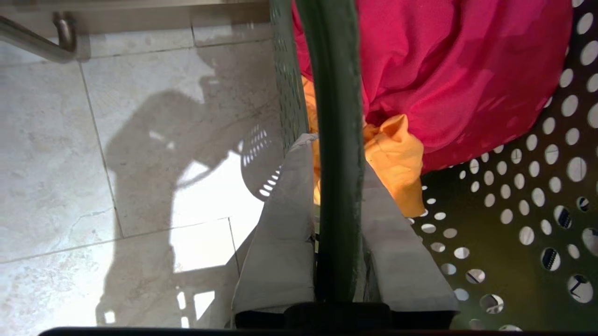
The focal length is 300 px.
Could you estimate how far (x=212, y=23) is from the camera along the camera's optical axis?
1.972 feet

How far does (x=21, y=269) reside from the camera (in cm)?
58.1

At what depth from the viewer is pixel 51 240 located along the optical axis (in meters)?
0.588

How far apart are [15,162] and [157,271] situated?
1.096 feet

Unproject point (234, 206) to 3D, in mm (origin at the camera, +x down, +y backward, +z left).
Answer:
(78, -656, 137)

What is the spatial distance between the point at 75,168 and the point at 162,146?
167 mm

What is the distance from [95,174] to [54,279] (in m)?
0.224

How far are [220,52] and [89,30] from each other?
234 millimetres

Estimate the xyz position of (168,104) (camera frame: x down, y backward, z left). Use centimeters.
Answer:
(-13.5, -61.6, 26.4)

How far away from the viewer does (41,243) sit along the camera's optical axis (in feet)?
1.920

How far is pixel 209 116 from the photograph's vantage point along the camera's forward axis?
634mm

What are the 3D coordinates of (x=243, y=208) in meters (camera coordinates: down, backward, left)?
(0.082, -0.660, 0.118)

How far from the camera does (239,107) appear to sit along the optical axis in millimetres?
646

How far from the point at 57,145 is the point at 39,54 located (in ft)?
0.668

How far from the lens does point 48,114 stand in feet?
1.875

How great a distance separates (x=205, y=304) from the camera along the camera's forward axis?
65.9cm

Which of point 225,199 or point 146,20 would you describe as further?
point 225,199

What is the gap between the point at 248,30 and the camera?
2.088 ft

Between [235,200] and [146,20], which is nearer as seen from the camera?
[146,20]

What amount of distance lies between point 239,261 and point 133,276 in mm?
216
